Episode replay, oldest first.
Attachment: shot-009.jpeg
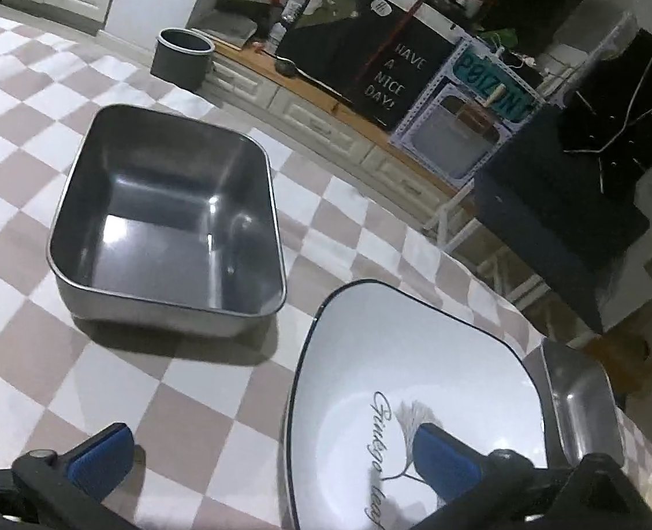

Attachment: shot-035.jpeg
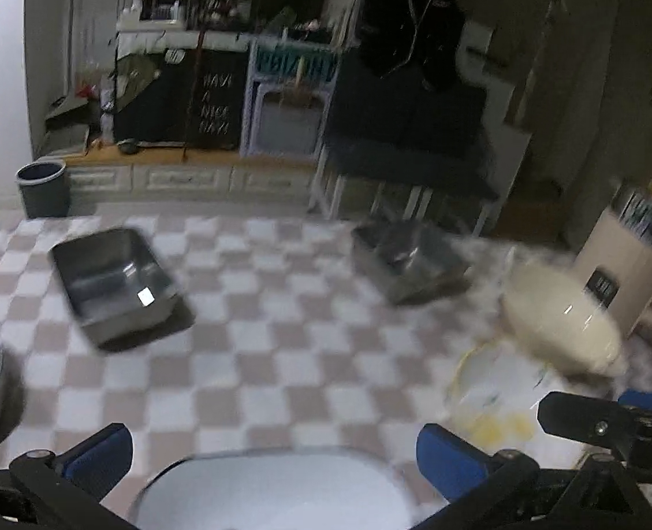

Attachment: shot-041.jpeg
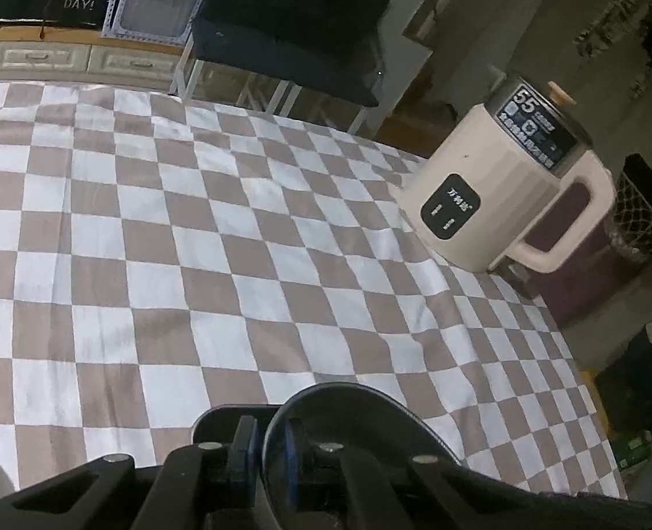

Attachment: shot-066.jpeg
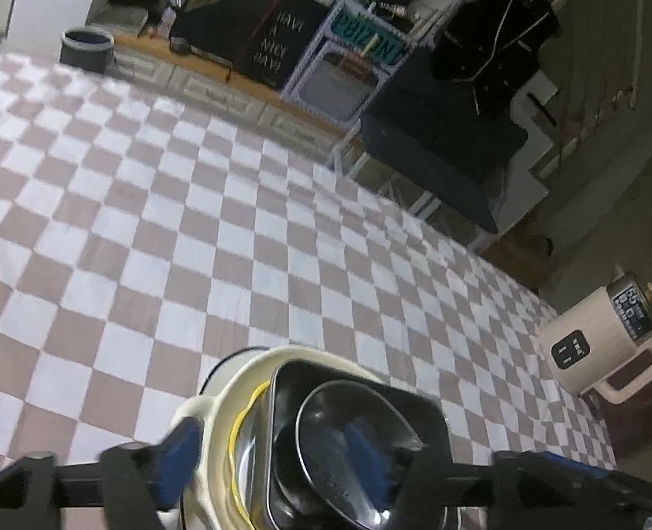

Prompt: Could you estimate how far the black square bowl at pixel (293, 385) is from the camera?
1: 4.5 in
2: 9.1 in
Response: 2: 9.1 in

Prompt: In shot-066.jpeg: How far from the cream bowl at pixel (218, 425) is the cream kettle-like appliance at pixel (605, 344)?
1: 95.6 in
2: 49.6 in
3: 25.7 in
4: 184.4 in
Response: 3: 25.7 in

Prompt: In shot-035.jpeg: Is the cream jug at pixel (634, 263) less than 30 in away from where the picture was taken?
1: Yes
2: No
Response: 1: Yes

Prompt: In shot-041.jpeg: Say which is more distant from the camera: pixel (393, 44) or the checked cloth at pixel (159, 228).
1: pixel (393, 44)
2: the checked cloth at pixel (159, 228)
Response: 1: pixel (393, 44)

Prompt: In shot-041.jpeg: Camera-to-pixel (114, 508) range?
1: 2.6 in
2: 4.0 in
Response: 1: 2.6 in

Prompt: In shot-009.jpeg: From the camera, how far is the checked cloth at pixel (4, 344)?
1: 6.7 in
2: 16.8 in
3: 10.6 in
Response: 1: 6.7 in

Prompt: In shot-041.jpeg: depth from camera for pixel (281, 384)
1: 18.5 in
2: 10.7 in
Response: 2: 10.7 in

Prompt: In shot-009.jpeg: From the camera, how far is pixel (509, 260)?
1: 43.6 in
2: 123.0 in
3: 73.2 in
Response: 3: 73.2 in

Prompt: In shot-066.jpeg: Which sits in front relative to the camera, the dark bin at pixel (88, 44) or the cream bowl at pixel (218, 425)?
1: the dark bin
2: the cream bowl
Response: 2: the cream bowl

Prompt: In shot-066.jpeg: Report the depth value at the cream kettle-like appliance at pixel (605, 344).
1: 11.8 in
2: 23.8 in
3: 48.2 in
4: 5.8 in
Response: 2: 23.8 in

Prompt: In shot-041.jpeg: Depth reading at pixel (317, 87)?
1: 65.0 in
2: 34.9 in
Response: 1: 65.0 in

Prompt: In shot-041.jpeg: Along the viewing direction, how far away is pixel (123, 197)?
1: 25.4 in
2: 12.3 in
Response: 2: 12.3 in

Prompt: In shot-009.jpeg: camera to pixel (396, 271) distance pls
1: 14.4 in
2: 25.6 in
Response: 1: 14.4 in

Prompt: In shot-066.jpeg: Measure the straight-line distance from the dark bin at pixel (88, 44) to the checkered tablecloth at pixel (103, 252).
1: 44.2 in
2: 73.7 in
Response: 2: 73.7 in

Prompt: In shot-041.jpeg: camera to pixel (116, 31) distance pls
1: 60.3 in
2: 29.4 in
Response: 1: 60.3 in

